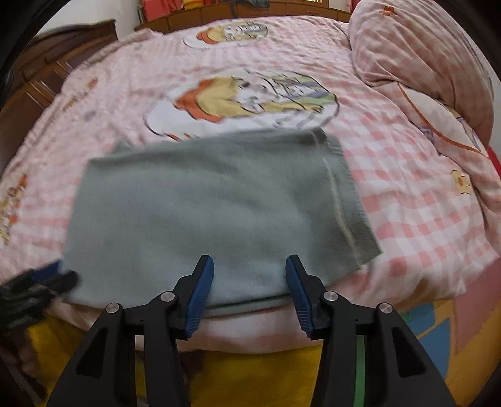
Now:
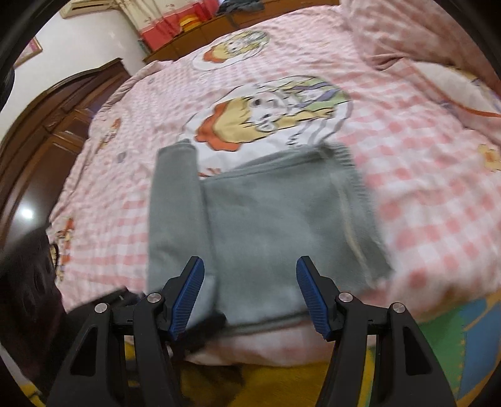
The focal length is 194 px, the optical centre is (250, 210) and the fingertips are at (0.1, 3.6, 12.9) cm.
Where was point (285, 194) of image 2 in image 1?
[271, 169]
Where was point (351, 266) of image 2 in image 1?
[341, 247]
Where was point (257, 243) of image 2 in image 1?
[237, 213]
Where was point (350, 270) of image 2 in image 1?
[339, 251]
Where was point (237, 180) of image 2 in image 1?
[219, 147]
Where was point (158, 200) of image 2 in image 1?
[127, 161]
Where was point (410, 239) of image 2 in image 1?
[389, 231]
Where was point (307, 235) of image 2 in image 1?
[294, 212]
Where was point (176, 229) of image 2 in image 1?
[143, 191]
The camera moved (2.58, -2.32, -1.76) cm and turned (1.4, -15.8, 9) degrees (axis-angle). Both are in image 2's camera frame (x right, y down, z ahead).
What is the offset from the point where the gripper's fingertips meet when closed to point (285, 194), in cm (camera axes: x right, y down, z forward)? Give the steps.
In image 1: (271, 169)
Lens distortion: small
Without the rotation = (271, 169) rotated by (-1.4, 15.8, -9) degrees = (321, 164)
Disparity in x = 321 - 285 = 36 px
Pixels from centre = 321 - 250 = 71 px
Depth = (focal length · move right - pixels from centre · move ahead) / disparity = (194 · 2.58 - 71 · (-1.76)) / 36 = (500.52 - (-124.96)) / 36 = 625.48 / 36 = 17.4 cm
Right of the camera = (x - centre x) · depth / focal length = (285 - 250) · 17.4 / 194 = 3.1 cm
Down from the camera = (y - centre y) · depth / focal length = (194 - 210) · 17.4 / 194 = -1.4 cm
From the fingertips = (right, down, depth) - fingertips = (3.1, -1.4, 17.4) - (0.1, 3.6, 12.9) = (3.0, -5.0, 4.5) cm
Would closing now pinch that exact spot? no
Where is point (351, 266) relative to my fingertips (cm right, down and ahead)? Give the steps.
In image 1: (341, 247)
Lens distortion: noticeable, but triangulation still works here
Without the rotation = (341, 247) rotated by (-1.4, 15.8, -9) degrees = (425, 237)
Disparity in x = 425 - 351 = 74 px
Pixels from centre = 425 - 250 = 175 px
Depth = (focal length · move right - pixels from centre · move ahead) / disparity = (194 · 2.58 - 175 · (-1.76)) / 74 = (500.52 - (-308)) / 74 = 808.52 / 74 = 10.9 cm
Right of the camera ≈ 6.5 cm
Down from the camera ≈ 3.6 cm
From the fingertips = (right, down, depth) - fingertips = (6.5, 3.6, 10.9) - (0.1, 3.6, 12.9) = (6.4, 0.0, -2.0) cm
Would closing now pinch that exact spot? no
